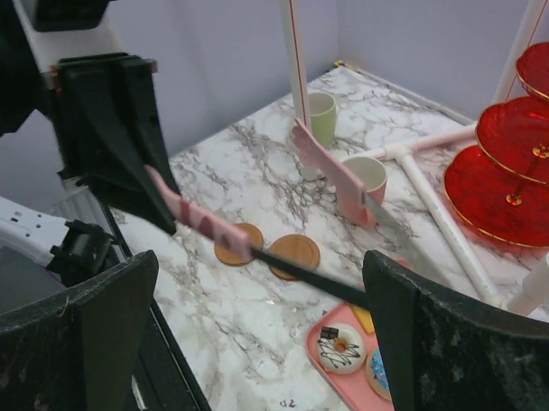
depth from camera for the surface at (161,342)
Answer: The surface at (161,342) appears at a camera distance of 21.7 inches.
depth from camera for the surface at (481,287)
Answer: The surface at (481,287) appears at a camera distance of 19.8 inches.
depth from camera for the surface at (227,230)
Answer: The surface at (227,230) appears at a camera distance of 8.4 inches.
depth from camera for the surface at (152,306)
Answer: The surface at (152,306) appears at a camera distance of 23.3 inches.
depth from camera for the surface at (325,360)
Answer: The surface at (325,360) appears at a camera distance of 18.4 inches.
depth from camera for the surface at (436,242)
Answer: The surface at (436,242) appears at a camera distance of 23.1 inches.
